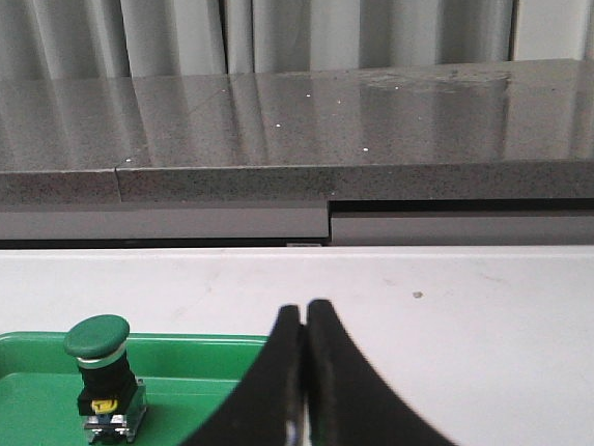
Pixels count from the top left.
Q: In terms of distance from the camera, does the green button @ (102, 379) exceed the spot at (48, 273)?
A: nope
Q: The spot at (113, 360) further away than the spot at (451, 10)?
A: nope
Q: camera to the spot at (253, 327) longer than camera to the spot at (157, 56)?
A: nope
Q: I want to know how far the spot at (329, 43) is from the camera.
A: Its depth is about 1061 mm.
Q: So how far away from us is the spot at (101, 46) in this picture?
A: Estimated at 1104 mm.
Q: I need the actual distance from the spot at (329, 43) to the green button @ (102, 379), not the on-screen one.
A: About 901 mm apart.
